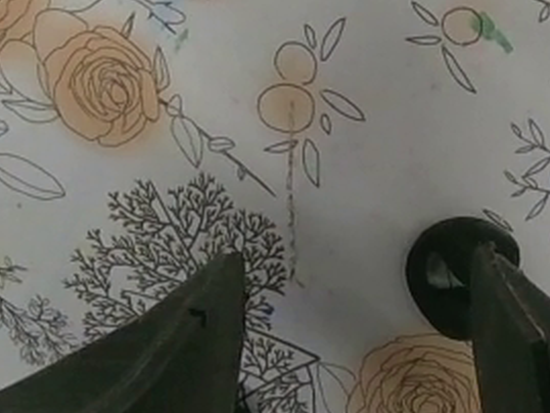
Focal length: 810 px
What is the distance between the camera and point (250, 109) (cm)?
Roughly 17.9 cm from the viewpoint.
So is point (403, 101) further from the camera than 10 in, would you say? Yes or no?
no
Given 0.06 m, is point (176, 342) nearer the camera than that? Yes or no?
no
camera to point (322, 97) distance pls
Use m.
The camera is 0.174 m from point (322, 97).
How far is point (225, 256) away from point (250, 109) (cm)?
Best guess: 3.9 cm.
